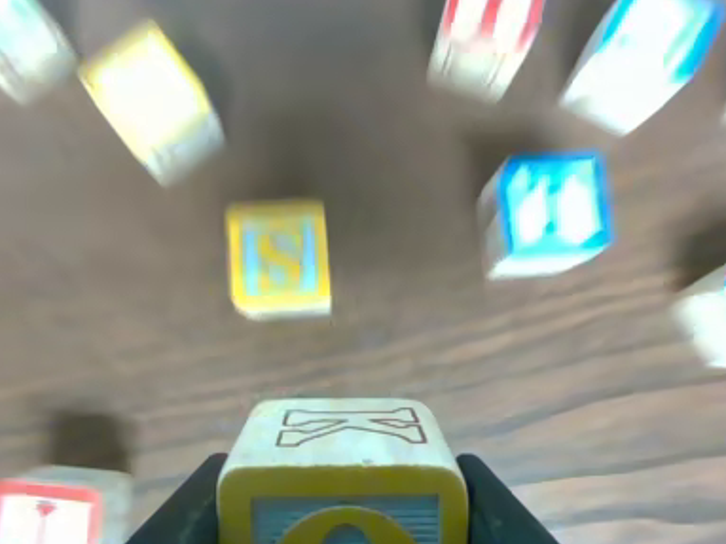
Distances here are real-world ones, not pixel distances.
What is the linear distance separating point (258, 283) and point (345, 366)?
47 millimetres

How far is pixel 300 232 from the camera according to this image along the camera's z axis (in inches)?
7.43

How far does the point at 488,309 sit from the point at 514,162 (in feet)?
0.172

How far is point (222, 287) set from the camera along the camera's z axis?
216 millimetres

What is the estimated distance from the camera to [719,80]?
0.770ft

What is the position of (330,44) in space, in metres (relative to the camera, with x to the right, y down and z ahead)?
(-0.012, -0.086, 0.232)

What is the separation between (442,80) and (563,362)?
11.1 cm

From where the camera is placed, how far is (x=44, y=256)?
0.705 feet

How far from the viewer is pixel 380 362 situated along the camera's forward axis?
0.701 feet

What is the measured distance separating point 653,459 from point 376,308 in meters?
0.107

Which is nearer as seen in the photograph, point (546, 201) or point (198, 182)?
point (546, 201)

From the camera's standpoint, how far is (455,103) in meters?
0.229

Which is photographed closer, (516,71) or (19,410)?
(19,410)

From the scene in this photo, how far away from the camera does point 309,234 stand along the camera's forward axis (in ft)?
0.620

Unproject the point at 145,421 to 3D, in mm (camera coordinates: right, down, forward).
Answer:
(-75, 51, 207)

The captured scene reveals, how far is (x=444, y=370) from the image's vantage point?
21.4cm

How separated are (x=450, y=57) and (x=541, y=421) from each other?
12.9cm

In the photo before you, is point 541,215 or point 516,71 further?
point 516,71

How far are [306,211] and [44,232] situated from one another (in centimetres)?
10.1

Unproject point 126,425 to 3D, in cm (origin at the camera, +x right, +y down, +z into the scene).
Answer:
(-8.1, 5.3, 20.7)

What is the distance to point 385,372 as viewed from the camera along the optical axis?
213 mm
